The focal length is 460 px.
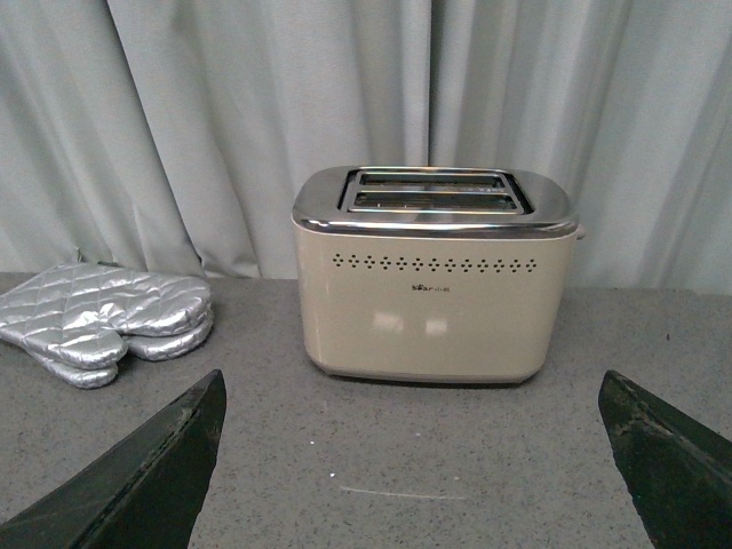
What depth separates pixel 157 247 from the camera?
631 mm

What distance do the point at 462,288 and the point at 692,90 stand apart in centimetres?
36.7

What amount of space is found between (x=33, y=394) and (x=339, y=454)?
1.083ft

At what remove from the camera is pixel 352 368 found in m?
0.456

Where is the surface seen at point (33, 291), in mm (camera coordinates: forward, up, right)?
(565, -14, -417)

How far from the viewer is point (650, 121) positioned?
0.533 metres

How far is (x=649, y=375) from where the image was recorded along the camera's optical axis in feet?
1.573

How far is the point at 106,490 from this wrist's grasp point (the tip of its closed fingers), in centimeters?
5.8

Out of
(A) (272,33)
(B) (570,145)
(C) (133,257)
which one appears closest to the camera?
(A) (272,33)

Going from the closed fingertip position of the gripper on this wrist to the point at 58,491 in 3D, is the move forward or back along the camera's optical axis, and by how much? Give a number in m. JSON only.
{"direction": "back", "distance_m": 0.036}

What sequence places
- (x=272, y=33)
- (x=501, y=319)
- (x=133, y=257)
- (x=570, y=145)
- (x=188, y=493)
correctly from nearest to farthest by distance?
1. (x=188, y=493)
2. (x=501, y=319)
3. (x=272, y=33)
4. (x=570, y=145)
5. (x=133, y=257)

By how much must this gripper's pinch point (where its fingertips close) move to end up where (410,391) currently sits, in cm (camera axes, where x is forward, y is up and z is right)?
(36.2, -9.1, 3.6)

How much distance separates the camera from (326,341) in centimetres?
44.2

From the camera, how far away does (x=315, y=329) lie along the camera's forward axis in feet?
1.453

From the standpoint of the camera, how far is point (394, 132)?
0.556 metres

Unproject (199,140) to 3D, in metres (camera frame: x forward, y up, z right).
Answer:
(0.540, 0.167, -0.199)

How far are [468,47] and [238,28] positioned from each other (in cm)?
26.1

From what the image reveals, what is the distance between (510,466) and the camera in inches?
15.25

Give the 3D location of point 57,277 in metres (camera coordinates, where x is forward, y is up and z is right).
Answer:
(0.591, 0.003, -0.405)

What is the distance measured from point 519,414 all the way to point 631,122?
38.3cm

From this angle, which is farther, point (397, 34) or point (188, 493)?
point (397, 34)

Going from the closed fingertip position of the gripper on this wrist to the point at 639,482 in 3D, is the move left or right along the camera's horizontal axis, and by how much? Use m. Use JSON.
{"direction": "right", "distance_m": 0.044}

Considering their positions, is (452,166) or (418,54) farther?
(452,166)

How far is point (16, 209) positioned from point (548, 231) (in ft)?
2.219

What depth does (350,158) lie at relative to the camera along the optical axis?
0.545m

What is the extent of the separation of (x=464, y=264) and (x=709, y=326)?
389mm

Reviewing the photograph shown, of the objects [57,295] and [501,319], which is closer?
[501,319]
